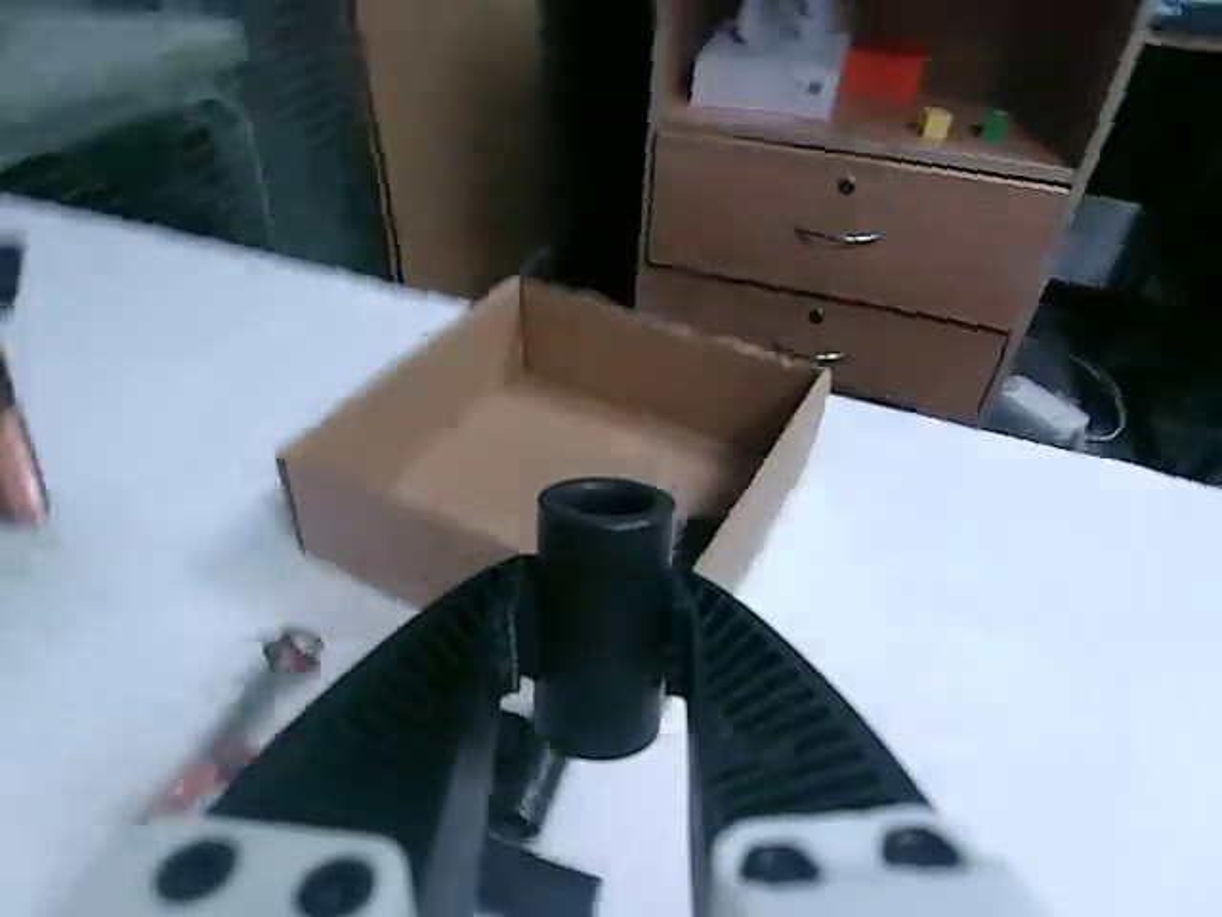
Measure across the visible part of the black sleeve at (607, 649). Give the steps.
Actual size: about 4.2 cm
Edge pixels: (606, 759), (609, 478)
Size in pixels = sqrt((609 - 606)^2 + (759 - 478)^2) = 281 px
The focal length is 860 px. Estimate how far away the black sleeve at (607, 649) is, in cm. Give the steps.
Distance = focal length * actual size / size in pixels = 860 * 4.2 / 281 = 12.9 cm
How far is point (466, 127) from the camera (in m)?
1.324
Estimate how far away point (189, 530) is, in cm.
33.4
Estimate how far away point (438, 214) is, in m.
1.292
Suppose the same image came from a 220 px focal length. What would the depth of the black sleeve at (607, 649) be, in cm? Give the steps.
Distance = focal length * actual size / size in pixels = 220 * 4.2 / 281 = 3.3 cm
